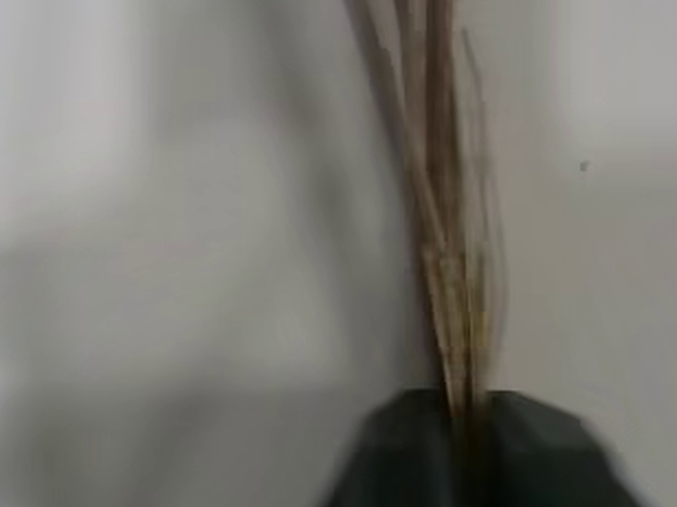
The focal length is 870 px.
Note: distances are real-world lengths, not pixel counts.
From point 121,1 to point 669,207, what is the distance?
0.068 metres

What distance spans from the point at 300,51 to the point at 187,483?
2.06 inches

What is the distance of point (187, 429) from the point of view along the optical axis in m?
0.103

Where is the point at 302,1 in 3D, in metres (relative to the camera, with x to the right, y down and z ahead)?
(-0.004, -0.029, 0.104)

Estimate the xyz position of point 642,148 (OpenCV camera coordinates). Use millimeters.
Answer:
(36, -12, 101)

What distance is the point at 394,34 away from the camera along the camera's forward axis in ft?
0.339

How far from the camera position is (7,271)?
0.105m

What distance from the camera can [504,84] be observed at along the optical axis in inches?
4.01

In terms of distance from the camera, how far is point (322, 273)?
10.2cm

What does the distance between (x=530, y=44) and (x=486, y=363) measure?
37 millimetres

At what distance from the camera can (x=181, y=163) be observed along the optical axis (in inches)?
4.13

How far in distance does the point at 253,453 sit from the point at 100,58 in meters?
0.050

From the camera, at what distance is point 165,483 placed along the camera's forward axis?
0.102 meters

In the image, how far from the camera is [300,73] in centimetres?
10.4

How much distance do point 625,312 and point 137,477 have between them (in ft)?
0.199

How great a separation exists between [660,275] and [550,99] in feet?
0.080

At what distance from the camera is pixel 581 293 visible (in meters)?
0.100

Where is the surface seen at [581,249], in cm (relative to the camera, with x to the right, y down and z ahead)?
(2.8, 0.0, 10.0)
